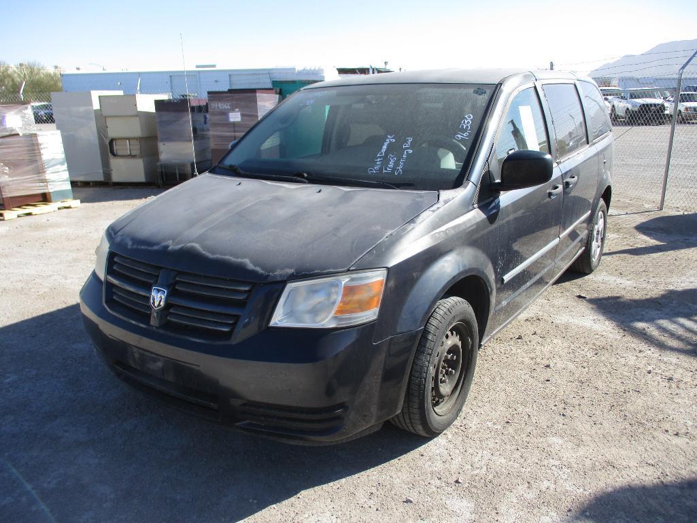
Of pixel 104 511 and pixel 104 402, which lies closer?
pixel 104 511

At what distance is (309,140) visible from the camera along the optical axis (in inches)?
146

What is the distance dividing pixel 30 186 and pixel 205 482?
25.0 ft

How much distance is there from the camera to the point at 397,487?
2.56m

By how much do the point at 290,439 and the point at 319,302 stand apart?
60 cm

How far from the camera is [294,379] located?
2225 millimetres

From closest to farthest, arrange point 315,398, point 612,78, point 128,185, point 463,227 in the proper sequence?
point 315,398 < point 463,227 < point 128,185 < point 612,78

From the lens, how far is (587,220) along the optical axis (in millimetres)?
4855

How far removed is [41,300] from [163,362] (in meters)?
3.13

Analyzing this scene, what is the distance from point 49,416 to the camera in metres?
3.12

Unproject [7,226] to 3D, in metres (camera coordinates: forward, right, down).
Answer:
(7.74, -4.84, -0.49)

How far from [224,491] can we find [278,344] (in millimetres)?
832

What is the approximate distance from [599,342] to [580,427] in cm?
124

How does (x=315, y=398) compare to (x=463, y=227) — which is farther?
(x=463, y=227)

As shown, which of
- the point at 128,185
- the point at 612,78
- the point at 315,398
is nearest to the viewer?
the point at 315,398

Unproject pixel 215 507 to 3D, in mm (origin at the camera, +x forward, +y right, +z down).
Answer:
(2422, -592, 1093)

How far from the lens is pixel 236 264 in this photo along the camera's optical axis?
2383mm

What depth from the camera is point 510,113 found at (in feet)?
11.1

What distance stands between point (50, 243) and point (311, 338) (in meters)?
5.85

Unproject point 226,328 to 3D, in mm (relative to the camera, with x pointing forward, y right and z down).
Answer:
(2324, -521, 287)

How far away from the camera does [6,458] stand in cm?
275

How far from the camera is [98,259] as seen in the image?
302 cm

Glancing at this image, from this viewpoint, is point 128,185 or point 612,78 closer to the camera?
point 128,185
